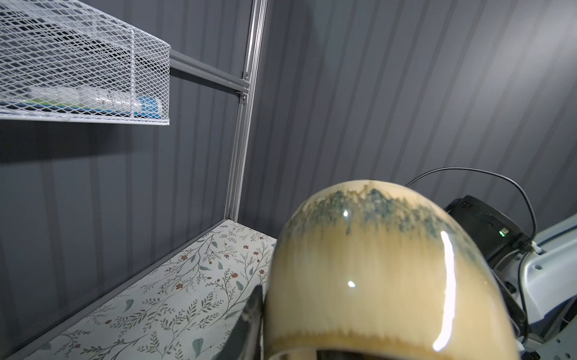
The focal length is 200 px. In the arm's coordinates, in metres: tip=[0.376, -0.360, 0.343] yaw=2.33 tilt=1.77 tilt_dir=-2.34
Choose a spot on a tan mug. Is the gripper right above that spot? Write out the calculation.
Tan mug: pixel (383, 285)
Where the gripper would land: below the picture
Gap right in the picture ≈ 0.020 m
Gap up in the picture ≈ -0.031 m, after correcting for the viewing angle (in raw pixels, the point is above the landing spot)
Picture right, in the arm's axes = (cos(yaw), sin(yaw)) = (cos(2.33), sin(2.33)) = (-0.688, 0.725)
Picture up, in the arm's axes = (-sin(yaw), cos(yaw)) = (-0.725, -0.688)
Move = gap right × picture right + gap up × picture up = 0.020 × (-0.688, 0.725) + (-0.031) × (-0.725, -0.688) = (0.009, 0.036) m
New position = tip + move = (0.376, -0.360) + (0.009, 0.036) = (0.385, -0.324) m
Length of the move = √(0.009² + 0.036²) = 0.037 m
Lined up (within 0.02 m)? 0.037 ≥ 0.02, so no
